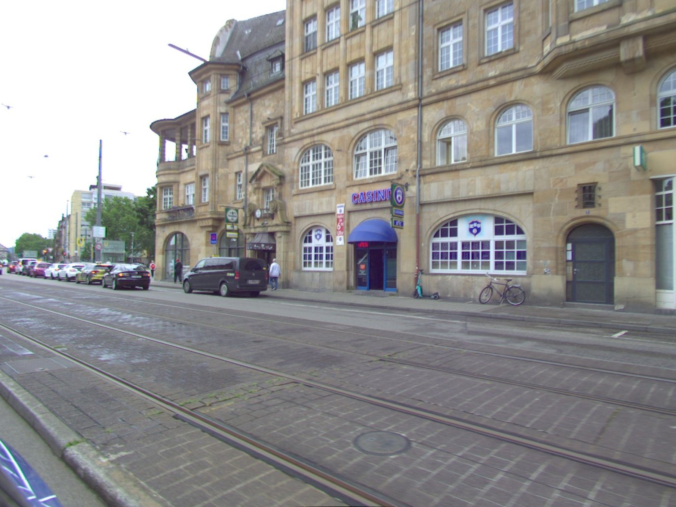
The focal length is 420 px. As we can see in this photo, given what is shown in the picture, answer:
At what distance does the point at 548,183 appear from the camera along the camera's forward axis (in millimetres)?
14747

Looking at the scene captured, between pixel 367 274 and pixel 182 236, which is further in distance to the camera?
pixel 182 236

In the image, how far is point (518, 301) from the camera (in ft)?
50.0

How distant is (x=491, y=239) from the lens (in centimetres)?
1650

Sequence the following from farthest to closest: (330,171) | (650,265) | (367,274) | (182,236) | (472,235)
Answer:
(182,236)
(330,171)
(367,274)
(472,235)
(650,265)

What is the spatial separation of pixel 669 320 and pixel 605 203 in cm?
405

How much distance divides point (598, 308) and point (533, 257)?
8.65 feet

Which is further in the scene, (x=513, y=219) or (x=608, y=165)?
(x=513, y=219)

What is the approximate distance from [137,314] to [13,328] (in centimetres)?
309

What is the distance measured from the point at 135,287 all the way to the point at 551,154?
21.1 metres

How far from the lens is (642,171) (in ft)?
42.2

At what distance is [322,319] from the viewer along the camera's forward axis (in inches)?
466

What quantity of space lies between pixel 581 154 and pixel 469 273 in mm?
5813

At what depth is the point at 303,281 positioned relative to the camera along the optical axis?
23098 mm

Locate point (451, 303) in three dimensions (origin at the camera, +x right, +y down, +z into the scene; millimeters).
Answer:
(4467, 1900, 16480)

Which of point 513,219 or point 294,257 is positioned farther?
point 294,257

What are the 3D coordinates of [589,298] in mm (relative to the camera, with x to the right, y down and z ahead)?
(8506, 1483, 14093)

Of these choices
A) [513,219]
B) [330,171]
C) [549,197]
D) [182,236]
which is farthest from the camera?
[182,236]

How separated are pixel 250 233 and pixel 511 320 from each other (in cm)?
1732

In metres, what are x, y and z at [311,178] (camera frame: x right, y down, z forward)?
(-1.49, -4.02, 23.41)

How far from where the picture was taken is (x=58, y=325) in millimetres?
9040

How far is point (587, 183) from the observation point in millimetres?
13889

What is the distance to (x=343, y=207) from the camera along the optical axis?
70.0 ft
